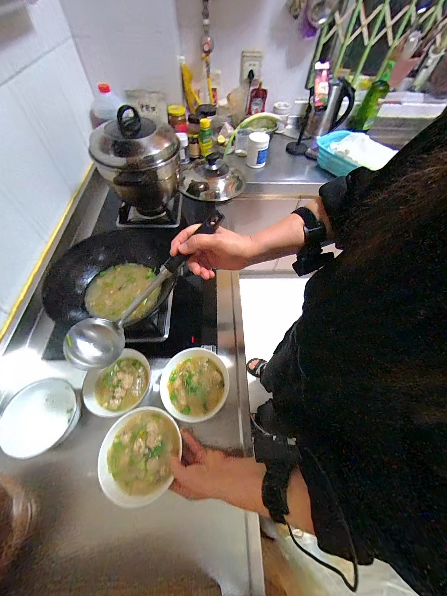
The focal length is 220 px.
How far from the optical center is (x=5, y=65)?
0.575 metres

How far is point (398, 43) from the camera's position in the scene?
3.368ft

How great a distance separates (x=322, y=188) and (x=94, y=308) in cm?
57.7

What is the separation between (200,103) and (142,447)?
1519 millimetres

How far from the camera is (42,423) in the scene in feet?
1.508

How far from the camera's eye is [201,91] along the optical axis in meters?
1.136

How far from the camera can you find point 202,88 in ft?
3.707

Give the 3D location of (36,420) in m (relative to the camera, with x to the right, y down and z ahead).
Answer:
(-0.389, 0.256, 0.457)

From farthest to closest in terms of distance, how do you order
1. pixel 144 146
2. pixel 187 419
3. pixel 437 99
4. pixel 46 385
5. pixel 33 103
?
pixel 437 99 > pixel 33 103 > pixel 144 146 > pixel 46 385 > pixel 187 419

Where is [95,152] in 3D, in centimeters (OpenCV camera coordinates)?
(-37.1, -42.1, 63.8)

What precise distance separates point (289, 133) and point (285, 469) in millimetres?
1516

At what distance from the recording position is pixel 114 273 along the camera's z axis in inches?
24.05

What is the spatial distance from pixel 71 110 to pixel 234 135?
703 millimetres

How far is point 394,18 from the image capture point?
1.020 m

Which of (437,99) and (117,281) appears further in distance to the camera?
(437,99)

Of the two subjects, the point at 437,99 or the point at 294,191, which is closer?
the point at 294,191

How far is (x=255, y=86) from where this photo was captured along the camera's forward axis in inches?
44.66

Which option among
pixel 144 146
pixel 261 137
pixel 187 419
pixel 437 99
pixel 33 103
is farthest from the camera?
pixel 437 99

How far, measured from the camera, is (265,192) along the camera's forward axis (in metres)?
1.035

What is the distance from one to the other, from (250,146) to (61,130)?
2.669 feet

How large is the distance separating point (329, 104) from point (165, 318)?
133.2 cm

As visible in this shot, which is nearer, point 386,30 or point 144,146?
point 144,146

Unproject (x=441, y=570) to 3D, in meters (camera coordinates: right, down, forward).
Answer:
(0.185, 0.230, 0.186)
